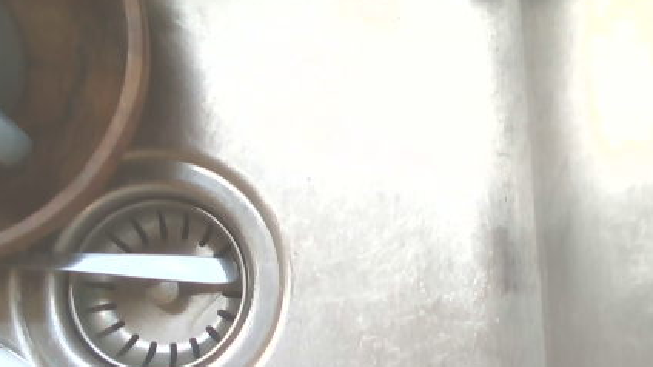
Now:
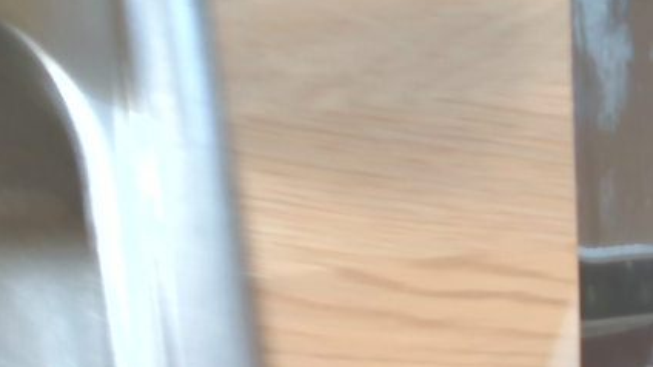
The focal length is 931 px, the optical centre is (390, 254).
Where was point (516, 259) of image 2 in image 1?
out of view
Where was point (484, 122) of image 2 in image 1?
out of view
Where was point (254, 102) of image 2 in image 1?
out of view
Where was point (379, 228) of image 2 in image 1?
out of view
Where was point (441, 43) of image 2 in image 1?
out of view
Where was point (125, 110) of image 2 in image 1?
out of view
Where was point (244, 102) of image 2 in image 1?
out of view
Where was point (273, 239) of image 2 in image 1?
out of view
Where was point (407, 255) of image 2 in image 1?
out of view
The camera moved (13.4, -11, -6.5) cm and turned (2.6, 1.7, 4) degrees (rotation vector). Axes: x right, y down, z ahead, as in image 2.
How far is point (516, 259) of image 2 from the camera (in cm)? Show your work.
Match in image 1: out of view, so can't triangulate
Depth by eye ≈ 31.9 cm
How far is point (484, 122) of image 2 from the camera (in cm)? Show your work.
Match in image 1: out of view, so can't triangulate
Depth by eye ≈ 32.4 cm
